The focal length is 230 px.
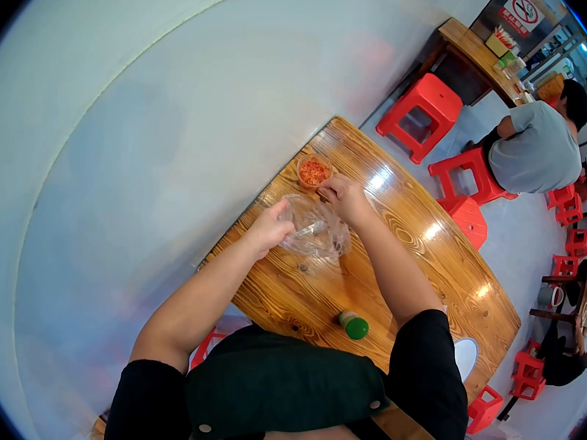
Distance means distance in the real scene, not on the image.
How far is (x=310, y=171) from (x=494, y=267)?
207.1 cm

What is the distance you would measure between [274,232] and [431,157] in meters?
1.51

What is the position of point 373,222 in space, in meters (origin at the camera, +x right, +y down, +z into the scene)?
(0.146, 0.005, 0.393)

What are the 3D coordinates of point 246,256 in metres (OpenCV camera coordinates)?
(-0.076, 0.058, 0.354)

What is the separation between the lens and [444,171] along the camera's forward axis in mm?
1240

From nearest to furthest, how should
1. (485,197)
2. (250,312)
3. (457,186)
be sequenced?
(250,312)
(485,197)
(457,186)

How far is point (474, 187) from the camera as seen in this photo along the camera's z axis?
128.9cm

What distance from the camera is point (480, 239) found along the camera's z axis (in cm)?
91.4

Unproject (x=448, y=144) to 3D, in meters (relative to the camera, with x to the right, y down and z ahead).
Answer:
(1.253, -0.621, 1.439)

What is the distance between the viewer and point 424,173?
138.4 cm

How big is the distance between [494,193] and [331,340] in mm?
1206

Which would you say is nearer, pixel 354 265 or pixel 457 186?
pixel 354 265

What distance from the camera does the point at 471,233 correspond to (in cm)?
91.0

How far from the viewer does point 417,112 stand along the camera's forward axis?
1.40 metres

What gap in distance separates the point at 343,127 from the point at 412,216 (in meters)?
0.31

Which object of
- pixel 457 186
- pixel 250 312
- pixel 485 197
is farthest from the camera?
pixel 457 186

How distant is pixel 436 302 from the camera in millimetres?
293

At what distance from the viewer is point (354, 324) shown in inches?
17.20

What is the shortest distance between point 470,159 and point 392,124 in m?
0.56

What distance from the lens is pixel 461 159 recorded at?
112.7cm

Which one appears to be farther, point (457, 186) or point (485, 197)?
point (457, 186)

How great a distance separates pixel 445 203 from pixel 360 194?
1.15m

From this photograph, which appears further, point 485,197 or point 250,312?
point 485,197
